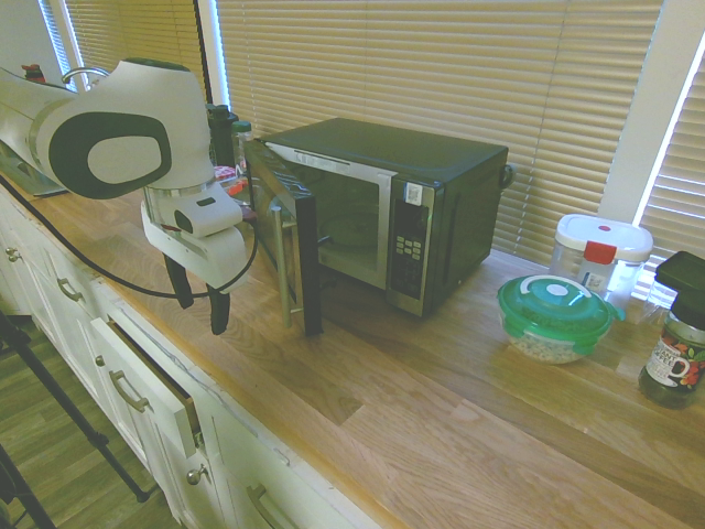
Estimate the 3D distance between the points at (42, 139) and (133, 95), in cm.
9.2
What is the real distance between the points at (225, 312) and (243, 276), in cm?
9.1
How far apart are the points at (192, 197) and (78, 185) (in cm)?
11.9
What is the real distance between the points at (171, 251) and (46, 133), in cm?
21.7
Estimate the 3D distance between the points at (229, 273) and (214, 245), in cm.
4.1
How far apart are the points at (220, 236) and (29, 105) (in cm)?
22.4
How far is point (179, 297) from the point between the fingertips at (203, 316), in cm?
4.8
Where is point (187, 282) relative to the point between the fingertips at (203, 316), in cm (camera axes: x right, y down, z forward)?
-2.5, -5.0, 0.5
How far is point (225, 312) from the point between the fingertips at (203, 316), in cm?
6.3
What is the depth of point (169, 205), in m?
0.494
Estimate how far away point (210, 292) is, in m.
0.563
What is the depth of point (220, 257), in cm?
50.1
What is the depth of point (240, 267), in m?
0.525
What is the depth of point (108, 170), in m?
0.412
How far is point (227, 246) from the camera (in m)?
0.505
